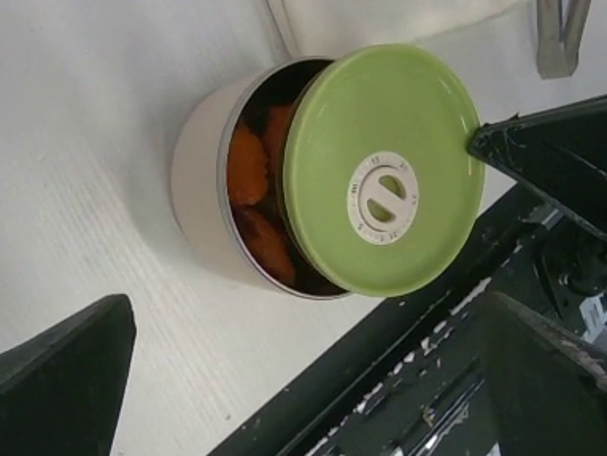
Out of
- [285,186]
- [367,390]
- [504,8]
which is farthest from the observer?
[504,8]

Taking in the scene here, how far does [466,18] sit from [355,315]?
213 mm

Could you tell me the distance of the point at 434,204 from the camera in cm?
29.8

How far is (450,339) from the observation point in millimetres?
439

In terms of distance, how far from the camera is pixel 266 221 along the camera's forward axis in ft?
0.98

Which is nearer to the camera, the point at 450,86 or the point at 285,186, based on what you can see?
the point at 285,186

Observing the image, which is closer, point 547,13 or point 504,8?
point 504,8

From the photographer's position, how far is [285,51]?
0.35 m

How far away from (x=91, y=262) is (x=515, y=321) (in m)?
0.23

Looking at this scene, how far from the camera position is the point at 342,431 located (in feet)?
1.26

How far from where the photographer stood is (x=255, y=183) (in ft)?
0.95

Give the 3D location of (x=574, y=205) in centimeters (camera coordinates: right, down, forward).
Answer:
(12.2, -1.0, 27.7)

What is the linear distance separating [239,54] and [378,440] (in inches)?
10.07

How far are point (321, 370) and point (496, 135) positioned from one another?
0.18m

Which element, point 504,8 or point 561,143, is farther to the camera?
point 504,8

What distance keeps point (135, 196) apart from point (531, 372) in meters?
0.23

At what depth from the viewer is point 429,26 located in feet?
1.31

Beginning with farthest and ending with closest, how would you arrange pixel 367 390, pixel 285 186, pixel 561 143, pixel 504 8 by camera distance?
pixel 504 8, pixel 367 390, pixel 561 143, pixel 285 186

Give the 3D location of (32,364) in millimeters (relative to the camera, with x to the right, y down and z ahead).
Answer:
(-43, 22, 99)

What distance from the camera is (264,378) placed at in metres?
0.35

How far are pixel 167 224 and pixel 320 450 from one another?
0.17m

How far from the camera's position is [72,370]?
11.2 centimetres

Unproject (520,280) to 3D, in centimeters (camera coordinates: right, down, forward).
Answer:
(17.0, 4.1, 48.2)
